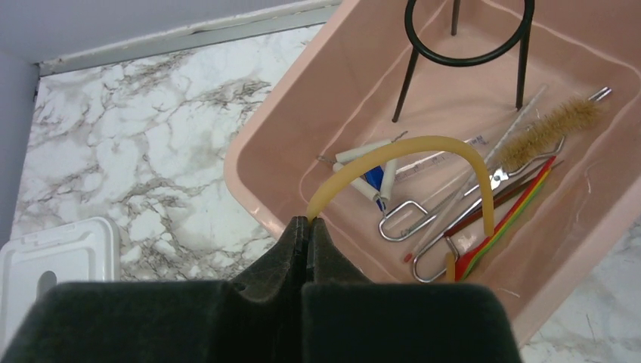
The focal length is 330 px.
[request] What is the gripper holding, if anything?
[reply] The gripper is holding a flexible, tan-coloured rubber tube.
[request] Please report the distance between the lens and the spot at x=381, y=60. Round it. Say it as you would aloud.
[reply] thirty centimetres
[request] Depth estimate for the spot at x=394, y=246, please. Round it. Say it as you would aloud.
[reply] thirty-two centimetres
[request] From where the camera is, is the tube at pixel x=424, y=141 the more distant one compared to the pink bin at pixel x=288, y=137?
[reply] no
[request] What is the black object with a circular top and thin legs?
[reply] It is a ring stand, of the kind used as a laboratory tripod.
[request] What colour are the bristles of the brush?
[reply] The bristles of the brush are golden brown.
